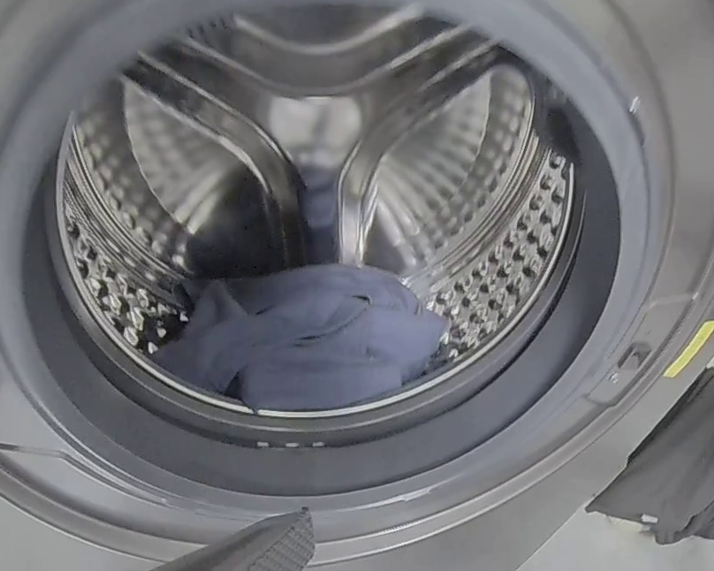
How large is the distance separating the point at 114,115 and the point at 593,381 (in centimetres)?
48.6

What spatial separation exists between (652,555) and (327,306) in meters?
0.734

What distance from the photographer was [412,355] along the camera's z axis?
457mm

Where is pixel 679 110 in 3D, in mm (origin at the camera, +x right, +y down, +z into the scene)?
(141, -84, 166)

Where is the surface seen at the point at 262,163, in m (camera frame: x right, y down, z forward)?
(-0.096, -0.118, 0.460)

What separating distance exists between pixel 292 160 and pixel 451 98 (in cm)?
17.1

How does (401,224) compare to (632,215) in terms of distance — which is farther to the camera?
(401,224)

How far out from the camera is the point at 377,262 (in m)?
0.557

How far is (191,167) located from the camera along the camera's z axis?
1.554 feet

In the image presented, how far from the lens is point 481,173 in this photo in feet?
1.720

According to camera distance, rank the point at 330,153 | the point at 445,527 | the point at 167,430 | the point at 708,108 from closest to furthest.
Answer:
1. the point at 708,108
2. the point at 167,430
3. the point at 445,527
4. the point at 330,153

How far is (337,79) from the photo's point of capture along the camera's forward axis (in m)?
0.412

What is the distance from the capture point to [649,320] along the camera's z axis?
254 mm

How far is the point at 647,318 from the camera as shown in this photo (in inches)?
9.96

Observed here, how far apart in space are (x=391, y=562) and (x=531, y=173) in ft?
1.417

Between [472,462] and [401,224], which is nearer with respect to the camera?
[472,462]

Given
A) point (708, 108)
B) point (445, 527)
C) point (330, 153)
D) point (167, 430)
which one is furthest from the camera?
point (330, 153)

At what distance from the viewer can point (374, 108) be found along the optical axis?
1.423 feet

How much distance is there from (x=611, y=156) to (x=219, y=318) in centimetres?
35.5

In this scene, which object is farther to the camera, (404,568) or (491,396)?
(404,568)

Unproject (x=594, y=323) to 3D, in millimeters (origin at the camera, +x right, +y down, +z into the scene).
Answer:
(139, 24, 247)

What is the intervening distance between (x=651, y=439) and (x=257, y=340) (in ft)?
1.796

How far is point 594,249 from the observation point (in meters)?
0.240
